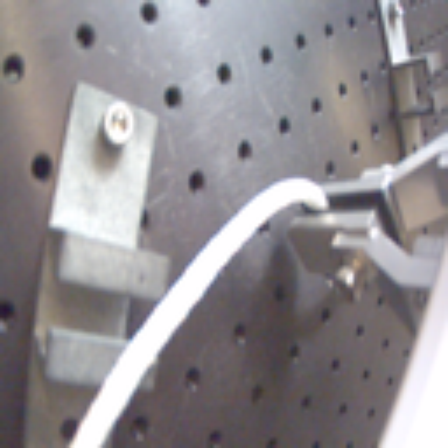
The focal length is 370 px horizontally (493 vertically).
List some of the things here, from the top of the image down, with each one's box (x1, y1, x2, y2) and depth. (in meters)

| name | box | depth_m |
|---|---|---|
| metal bracket | [378, 0, 448, 154] | 0.216 |
| metal bracket | [24, 84, 168, 448] | 0.083 |
| silver screw | [102, 102, 133, 147] | 0.108 |

